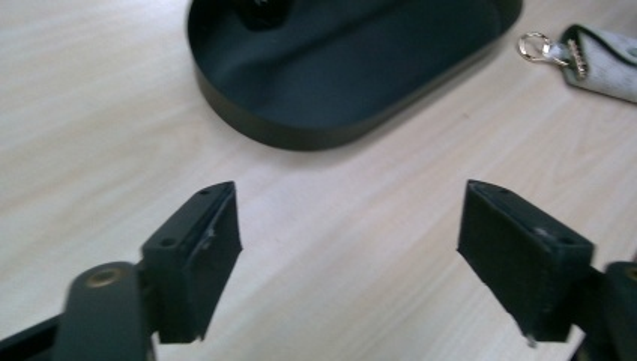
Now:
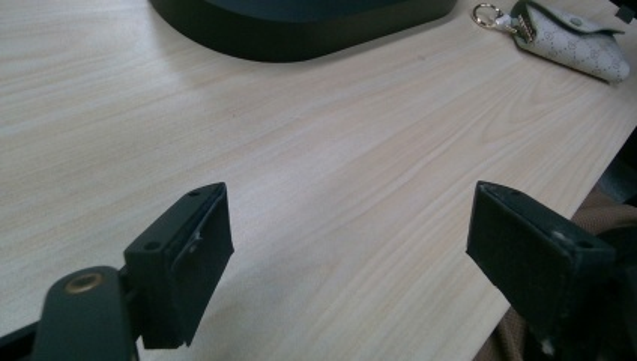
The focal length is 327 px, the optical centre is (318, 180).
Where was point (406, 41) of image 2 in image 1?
[450, 97]
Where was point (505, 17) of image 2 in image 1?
[554, 49]
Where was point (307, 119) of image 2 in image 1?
[359, 212]
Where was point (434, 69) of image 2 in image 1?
[479, 129]
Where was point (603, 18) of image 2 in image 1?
out of view
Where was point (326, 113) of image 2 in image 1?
[377, 203]
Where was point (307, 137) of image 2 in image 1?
[361, 233]
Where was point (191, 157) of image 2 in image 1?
[263, 270]
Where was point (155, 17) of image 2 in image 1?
[210, 114]
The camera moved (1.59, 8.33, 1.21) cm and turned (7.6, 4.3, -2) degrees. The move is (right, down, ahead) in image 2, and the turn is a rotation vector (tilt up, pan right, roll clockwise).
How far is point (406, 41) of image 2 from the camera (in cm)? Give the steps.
Match in image 1: (450, 97)
Lens distortion: small
With the camera's turn undone = (450, 97) rotated by (-7.6, -4.3, 2) degrees = (421, 147)
Parallax in y = 147 − 41 = 106 px
Pixels from centre = 147 − 180 = -33 px
Depth = (focal length × move down − pixels from centre × move ahead) ÷ parallax = (327 × 8.33 − (-33) × 1.21) ÷ 106 = (2723.91 − (-39.93)) ÷ 106 = 2763.84 ÷ 106 = 26.1 cm
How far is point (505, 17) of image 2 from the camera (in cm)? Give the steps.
Match in image 1: (554, 49)
Lens distortion: small
With the camera's turn undone = (554, 49) rotated by (-7.6, -4.3, 2) degrees = (513, 109)
Parallax in y = 109 − 17 = 92 px
Pixels from centre = 109 − 180 = -71 px
Depth = (focal length × move down − pixels from centre × move ahead) ÷ parallax = (327 × 8.33 − (-71) × 1.21) ÷ 92 = (2723.91 − (-85.91)) ÷ 92 = 2809.82 ÷ 92 = 30.5 cm
